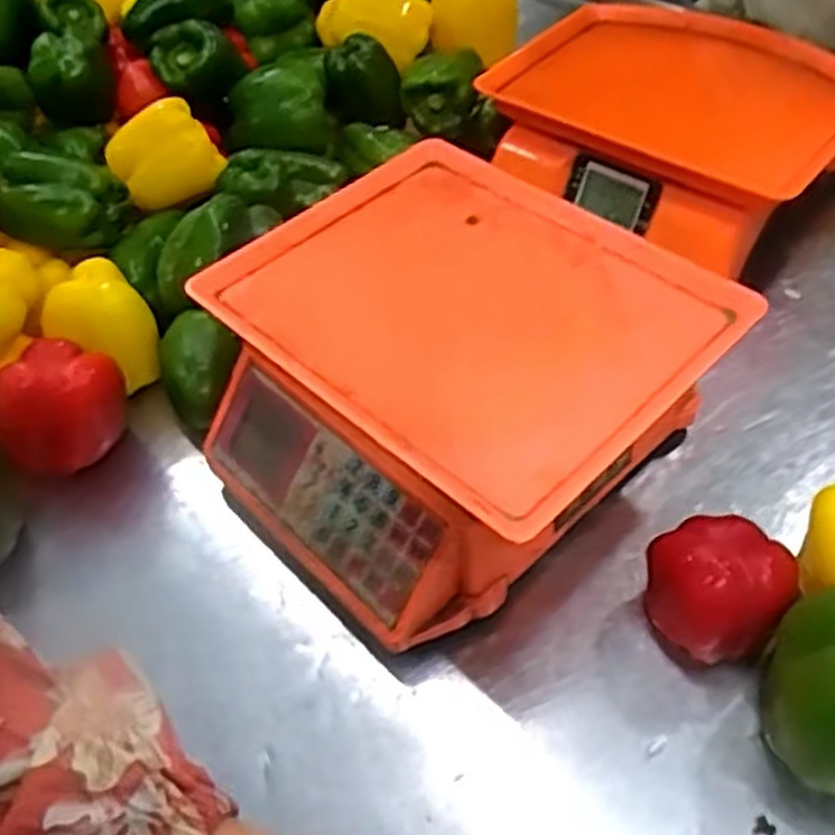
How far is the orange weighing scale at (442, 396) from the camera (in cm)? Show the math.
Endpoints: (364, 633), (738, 282)
Real size ≈ 34.6 cm
Apparent size = √((738 - 364)² + (633 - 282)²) = 513 px
Focal length ≈ 880 px
Distance = focal length · real size / apparent size = 880 · 34.6 / 513 = 59.4 cm
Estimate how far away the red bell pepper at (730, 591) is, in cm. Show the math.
Endpoints: (643, 592), (799, 592)
Real size ≈ 9.0 cm
Apparent size = 799 - 643 = 156 px
Distance = focal length · real size / apparent size = 880 · 9.0 / 156 = 50.8 cm
